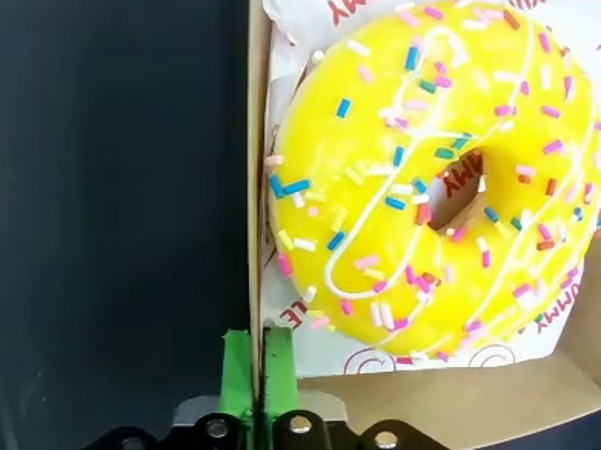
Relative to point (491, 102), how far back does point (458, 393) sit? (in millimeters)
59 millimeters
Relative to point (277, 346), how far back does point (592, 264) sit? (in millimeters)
38 millimeters
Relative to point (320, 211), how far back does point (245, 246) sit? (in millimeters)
40 millimeters
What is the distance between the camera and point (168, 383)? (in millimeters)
164 millimeters
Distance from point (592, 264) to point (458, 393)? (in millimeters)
64 millimeters
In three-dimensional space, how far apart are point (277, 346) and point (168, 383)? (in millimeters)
50 millimeters
